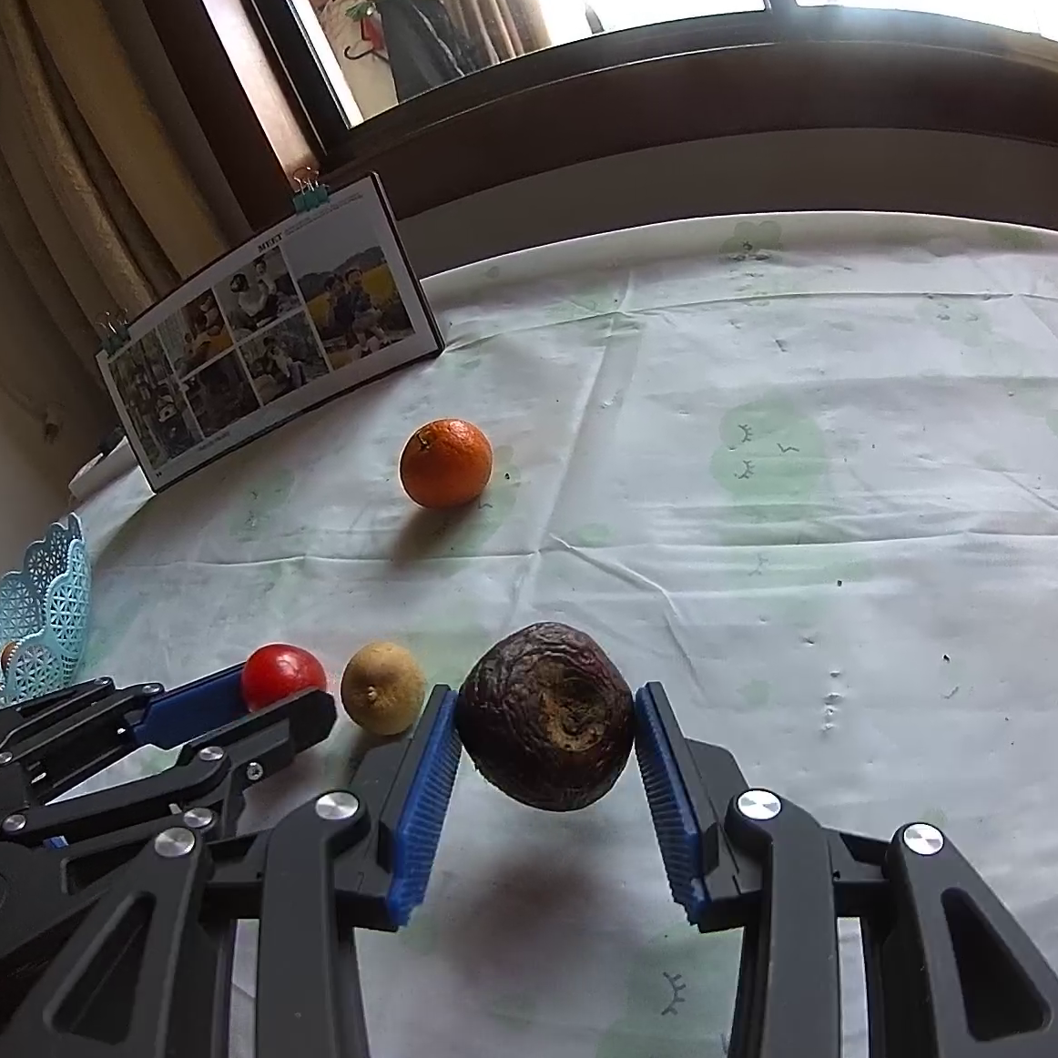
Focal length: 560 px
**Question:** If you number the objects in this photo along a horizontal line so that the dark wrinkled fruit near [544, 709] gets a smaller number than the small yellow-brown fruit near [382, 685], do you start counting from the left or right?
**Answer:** Right

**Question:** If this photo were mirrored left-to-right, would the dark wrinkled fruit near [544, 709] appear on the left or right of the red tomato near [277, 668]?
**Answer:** Left

